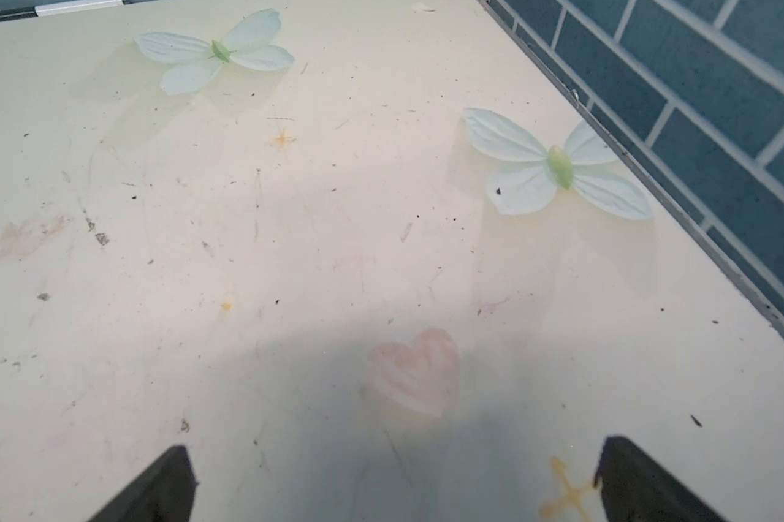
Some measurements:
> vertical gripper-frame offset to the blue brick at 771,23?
0.077 m up
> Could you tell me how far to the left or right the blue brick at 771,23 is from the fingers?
0.190 m right
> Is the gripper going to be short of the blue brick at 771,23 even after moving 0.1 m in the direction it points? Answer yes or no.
yes
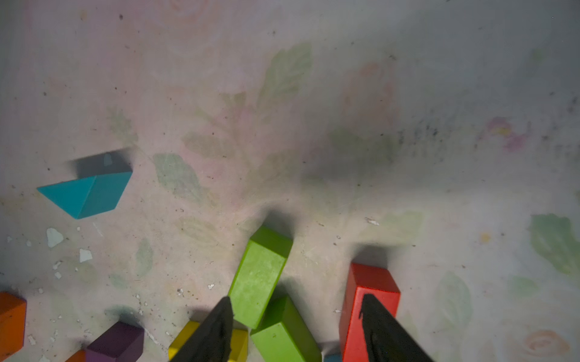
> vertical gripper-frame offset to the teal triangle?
0.014 m up
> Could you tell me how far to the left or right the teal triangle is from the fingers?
0.170 m left
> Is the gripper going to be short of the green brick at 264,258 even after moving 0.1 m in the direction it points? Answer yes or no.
no
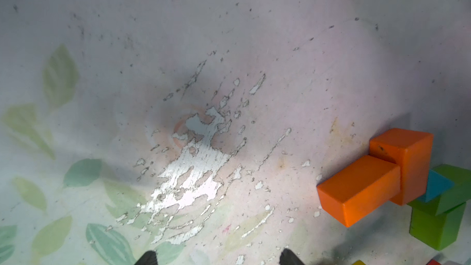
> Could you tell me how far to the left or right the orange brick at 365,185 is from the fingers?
0.122 m right
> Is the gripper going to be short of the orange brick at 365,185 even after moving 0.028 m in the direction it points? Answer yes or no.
yes
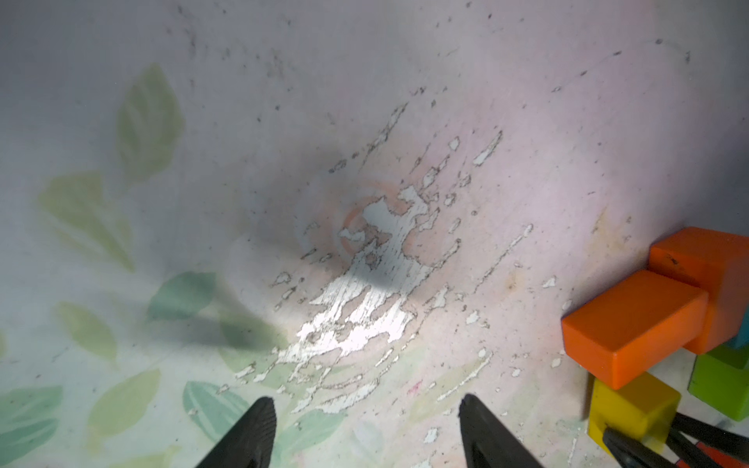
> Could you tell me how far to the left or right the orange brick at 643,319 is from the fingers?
0.140 m right
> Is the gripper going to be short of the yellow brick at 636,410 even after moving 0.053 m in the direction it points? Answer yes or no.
no
